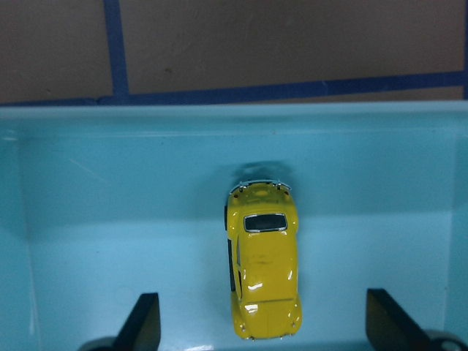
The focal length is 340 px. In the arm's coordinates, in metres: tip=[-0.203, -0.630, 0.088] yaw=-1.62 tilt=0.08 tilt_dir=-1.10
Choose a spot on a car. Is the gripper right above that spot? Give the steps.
Car: at (260, 212)
Going straight down, the gripper lands at: (251, 268)
Offset right in the picture ~ 0.006 m
Offset up in the picture ~ 0.034 m
Picture right, in the arm's axes = (cos(yaw), sin(yaw)) = (cos(-1.62), sin(-1.62)) = (-0.049, -0.999)
Picture up, in the arm's axes = (-sin(yaw), cos(yaw)) = (0.999, -0.049)
Move = offset right * picture right + offset up * picture up = 0.006 * (-0.049, -0.999) + 0.034 * (0.999, -0.049) = (0.034, -0.008) m
New position = tip + move = (-0.203, -0.630) + (0.034, -0.008) = (-0.169, -0.638) m
Distance to move = sqrt(0.034**2 + (-0.008)**2) = 0.035 m
Lined up (within 0.02 m)? 0.035 >= 0.02, so no
